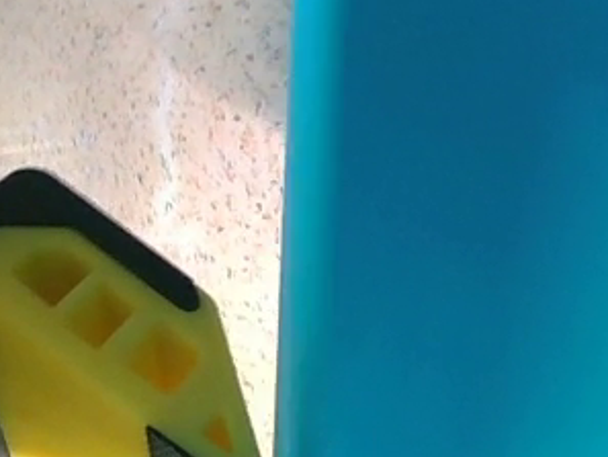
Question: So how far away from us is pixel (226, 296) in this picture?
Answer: 26.9 centimetres

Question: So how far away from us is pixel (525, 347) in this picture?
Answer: 12.7 centimetres

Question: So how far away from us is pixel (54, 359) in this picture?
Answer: 12.3 centimetres

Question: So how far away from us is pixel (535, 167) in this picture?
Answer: 12.1 centimetres

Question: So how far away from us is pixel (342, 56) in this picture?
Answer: 13.8 centimetres

